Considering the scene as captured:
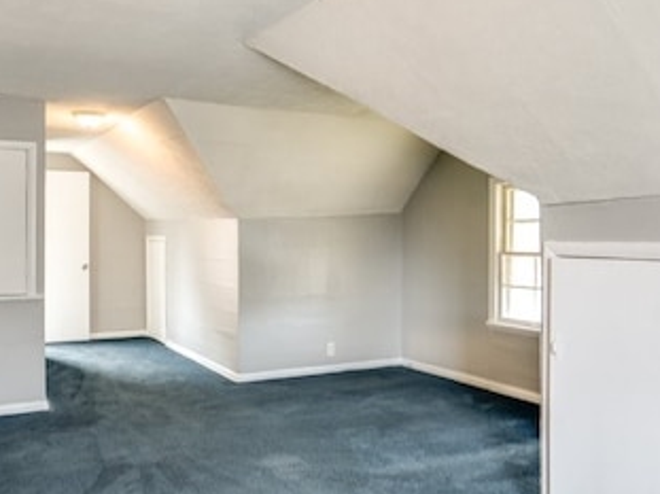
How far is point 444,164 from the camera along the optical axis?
6281mm

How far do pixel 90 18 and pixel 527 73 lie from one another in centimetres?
190

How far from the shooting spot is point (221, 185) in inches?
213

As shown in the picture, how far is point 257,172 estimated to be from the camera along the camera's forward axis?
5439 millimetres

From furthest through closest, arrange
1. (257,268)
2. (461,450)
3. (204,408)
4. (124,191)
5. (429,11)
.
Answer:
(124,191), (257,268), (204,408), (461,450), (429,11)

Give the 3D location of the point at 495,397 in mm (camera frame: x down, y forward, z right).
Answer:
(1208, 5481, 1282)

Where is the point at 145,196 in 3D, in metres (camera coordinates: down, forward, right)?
(-0.58, 7.13, -2.10)

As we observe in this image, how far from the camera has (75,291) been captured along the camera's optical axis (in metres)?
7.66

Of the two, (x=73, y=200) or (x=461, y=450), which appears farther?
(x=73, y=200)

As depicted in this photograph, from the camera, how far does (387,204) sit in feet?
21.5

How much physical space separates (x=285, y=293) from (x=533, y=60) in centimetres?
397

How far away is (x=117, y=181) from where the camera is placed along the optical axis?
7336mm

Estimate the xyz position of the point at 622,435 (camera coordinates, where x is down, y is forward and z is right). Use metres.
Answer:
(0.75, 2.79, 1.13)

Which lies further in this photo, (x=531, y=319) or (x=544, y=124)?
(x=531, y=319)

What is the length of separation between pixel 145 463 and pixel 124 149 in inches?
135

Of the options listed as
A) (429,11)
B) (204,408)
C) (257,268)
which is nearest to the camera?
(429,11)

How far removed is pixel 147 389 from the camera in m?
5.43

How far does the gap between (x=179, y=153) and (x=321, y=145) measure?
3.89ft

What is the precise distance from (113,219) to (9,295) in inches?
144

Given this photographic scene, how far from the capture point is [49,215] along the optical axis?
7.51 meters

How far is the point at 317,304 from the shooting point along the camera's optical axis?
246 inches

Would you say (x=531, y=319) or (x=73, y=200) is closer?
(x=531, y=319)

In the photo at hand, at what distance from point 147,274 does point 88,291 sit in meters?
0.79
